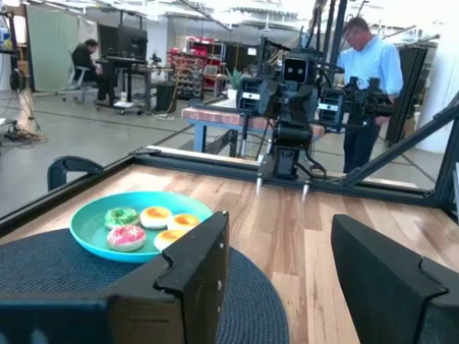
wrist image vertical delta from the gripper axis to the pink donut located at (127, 236): 0.177 m down
the green donut located at (120, 216) depth value: 0.499 m
the pink donut located at (127, 236) along-axis offset from the fingertips: 0.294 m
